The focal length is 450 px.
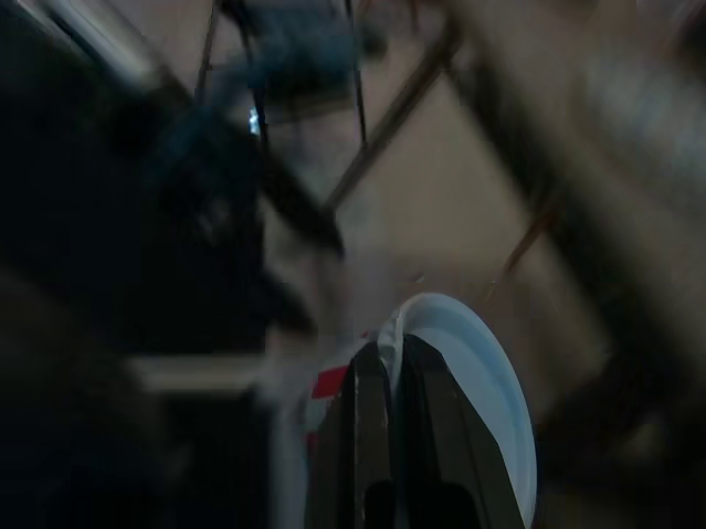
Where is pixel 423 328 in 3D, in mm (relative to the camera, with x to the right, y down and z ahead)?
(21, 19, 137)

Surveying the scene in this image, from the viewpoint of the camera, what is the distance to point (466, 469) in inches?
2.71

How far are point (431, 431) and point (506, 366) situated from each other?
0.283 feet

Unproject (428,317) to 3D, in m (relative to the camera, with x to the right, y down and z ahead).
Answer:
(0.022, 0.016, 0.134)

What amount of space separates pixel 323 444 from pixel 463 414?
0.025 metres

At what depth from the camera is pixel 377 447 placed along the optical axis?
0.071 metres

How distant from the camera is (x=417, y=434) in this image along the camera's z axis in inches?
2.97

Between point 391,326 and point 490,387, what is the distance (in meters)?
0.062

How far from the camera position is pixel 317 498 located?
0.068m

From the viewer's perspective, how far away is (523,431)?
15.4cm

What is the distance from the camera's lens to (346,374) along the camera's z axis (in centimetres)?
8.9

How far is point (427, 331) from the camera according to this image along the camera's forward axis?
0.454ft

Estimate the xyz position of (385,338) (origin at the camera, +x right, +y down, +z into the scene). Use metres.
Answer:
(0.007, 0.017, 0.102)

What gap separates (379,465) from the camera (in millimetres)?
68

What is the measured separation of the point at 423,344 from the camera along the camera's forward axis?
97mm
